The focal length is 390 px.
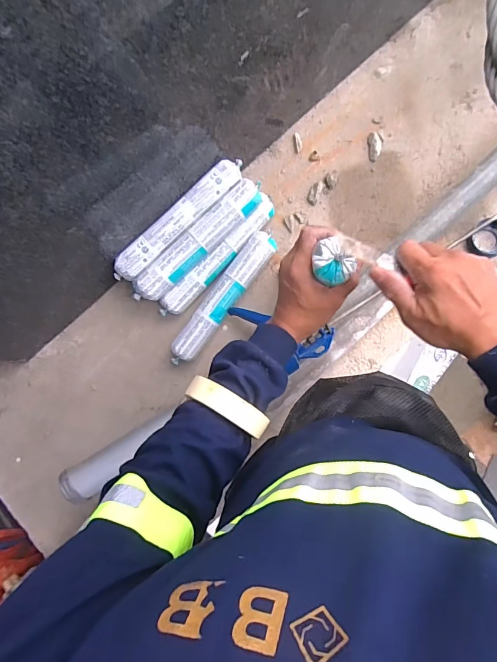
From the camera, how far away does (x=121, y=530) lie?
0.951ft

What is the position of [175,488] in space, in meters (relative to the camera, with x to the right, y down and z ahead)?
(-0.066, 0.143, 0.355)

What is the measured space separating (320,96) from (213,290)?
1.377ft

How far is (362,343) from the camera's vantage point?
2.263 ft

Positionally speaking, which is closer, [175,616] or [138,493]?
[175,616]

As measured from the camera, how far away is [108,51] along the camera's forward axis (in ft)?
1.369

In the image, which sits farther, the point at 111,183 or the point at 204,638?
the point at 111,183

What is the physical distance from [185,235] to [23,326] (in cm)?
30.5

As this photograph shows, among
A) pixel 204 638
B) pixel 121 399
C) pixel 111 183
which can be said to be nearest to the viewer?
pixel 204 638

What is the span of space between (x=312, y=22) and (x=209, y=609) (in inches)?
28.17

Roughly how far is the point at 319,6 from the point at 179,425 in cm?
59.9

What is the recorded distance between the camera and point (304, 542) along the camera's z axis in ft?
0.755

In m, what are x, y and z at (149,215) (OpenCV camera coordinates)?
(-0.163, -0.190, 0.675)

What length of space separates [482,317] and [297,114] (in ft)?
1.877

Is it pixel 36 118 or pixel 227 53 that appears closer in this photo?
pixel 36 118

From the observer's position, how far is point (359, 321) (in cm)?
66.7

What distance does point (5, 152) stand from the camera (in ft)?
1.388

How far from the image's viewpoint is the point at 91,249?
64.1cm

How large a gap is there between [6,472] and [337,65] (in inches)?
37.35

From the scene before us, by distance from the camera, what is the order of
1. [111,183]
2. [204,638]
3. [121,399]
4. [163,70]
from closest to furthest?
[204,638], [163,70], [111,183], [121,399]

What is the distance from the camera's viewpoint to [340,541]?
0.228 m

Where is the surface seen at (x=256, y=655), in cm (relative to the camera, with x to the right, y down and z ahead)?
(0.4, 14.8, 17.3)

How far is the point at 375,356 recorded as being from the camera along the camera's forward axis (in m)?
0.683
